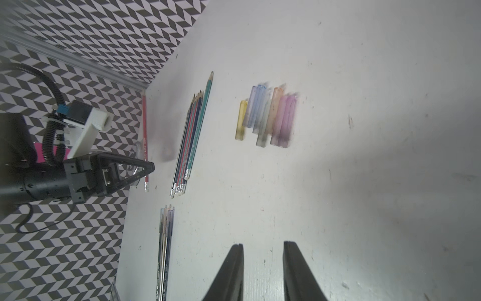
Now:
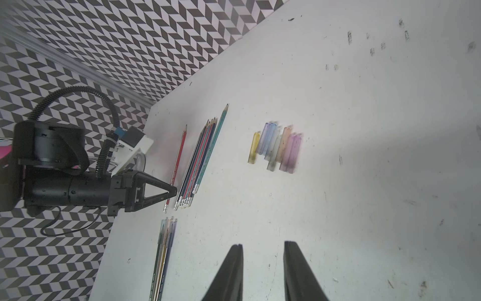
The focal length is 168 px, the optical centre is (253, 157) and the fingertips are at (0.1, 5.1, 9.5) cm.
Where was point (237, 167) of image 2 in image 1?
[226, 146]
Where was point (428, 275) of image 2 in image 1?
out of view
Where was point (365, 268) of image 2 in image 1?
[387, 273]
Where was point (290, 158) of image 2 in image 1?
[284, 128]
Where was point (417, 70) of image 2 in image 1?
out of view
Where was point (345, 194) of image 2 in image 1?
[358, 171]
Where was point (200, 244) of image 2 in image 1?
[195, 234]
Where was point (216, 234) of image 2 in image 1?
[210, 223]
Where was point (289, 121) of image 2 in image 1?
[280, 80]
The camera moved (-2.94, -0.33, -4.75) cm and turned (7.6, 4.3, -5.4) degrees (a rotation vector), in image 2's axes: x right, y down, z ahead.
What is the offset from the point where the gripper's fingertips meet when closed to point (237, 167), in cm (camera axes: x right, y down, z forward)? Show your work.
In image 1: (226, 146)
Lens distortion: small
With the camera's turn undone = (226, 146) rotated by (-7.6, -4.3, 5.4) degrees = (213, 165)
Disparity in x = 213 - 237 = -24 px
Pixels from centre = 213 - 253 = -40 px
Depth = (focal length * move right - pixels from centre * move ahead) / disparity = (168 * (-2.94) - (-40) * (-4.75)) / (-24) = (-493.92 - 190) / (-24) = -683.92 / (-24) = 28.5 cm
Right of the camera = (x - centre x) * depth / focal length = (237 - 253) * 28.5 / 168 = -2.7 cm
Down from the camera = (y - centre y) * depth / focal length = (167 - 157) * 28.5 / 168 = 1.7 cm
From the fingertips = (right, down, depth) - fingertips = (-2.7, 1.7, 28.5) - (0.1, 5.1, 9.5) = (-2.8, -3.4, 19.0) cm
Is that point where the fingertips would close? no
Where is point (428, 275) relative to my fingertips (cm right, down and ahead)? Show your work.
In image 1: out of view, so can't triangulate
Depth by eye: about 12.1 cm
Right of the camera: about 12.7 cm
Down from the camera: about 7.9 cm
From the fingertips = (right, down, depth) - fingertips = (12.7, 7.9, 12.1) - (0.1, 5.1, 9.5) = (12.6, 2.8, 2.6) cm
Is that point where the fingertips would close? no
